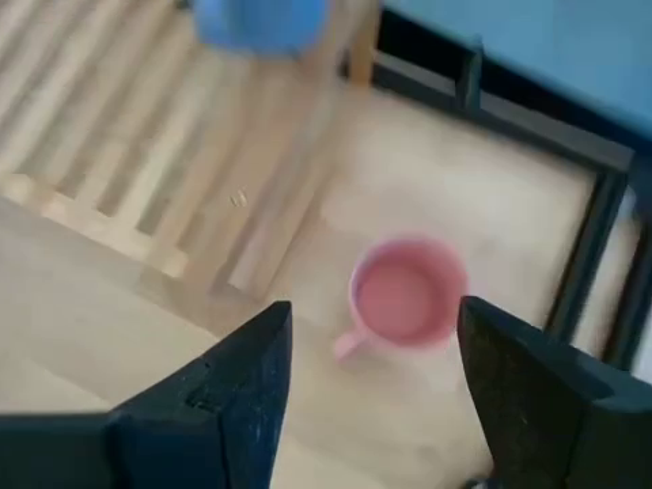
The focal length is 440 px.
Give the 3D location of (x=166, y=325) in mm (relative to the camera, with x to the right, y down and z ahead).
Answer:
(-145, 74, 402)

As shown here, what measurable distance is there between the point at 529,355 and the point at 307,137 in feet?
1.255

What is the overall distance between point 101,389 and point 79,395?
20 mm

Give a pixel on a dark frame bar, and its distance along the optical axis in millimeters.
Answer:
[607, 216], 391 millimeters

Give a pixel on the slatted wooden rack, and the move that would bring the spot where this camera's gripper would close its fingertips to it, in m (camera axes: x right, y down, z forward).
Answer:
(105, 122), offset (-0.145, -0.091, 0.155)

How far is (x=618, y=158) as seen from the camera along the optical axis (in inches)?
15.70

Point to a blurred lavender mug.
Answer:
[262,21]

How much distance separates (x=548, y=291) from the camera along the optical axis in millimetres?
392

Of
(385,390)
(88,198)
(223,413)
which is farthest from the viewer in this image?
(385,390)

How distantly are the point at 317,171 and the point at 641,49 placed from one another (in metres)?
0.331

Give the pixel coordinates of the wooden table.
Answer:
(23, 313)

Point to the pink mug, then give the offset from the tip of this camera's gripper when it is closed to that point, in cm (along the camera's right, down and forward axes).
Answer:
(402, 298), offset (5.7, 3.0, 28.6)

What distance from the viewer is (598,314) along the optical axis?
1.253 ft

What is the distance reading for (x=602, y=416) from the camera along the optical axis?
5.7 cm

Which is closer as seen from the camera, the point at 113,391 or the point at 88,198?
the point at 88,198

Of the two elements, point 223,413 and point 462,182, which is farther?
point 462,182

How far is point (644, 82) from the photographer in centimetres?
40.0

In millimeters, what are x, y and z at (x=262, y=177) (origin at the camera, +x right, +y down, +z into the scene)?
(-38, -41, 269)

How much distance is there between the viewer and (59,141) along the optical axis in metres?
0.260

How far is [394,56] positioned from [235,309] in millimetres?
291

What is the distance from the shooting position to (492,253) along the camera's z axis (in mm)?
403

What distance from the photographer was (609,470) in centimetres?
5.6
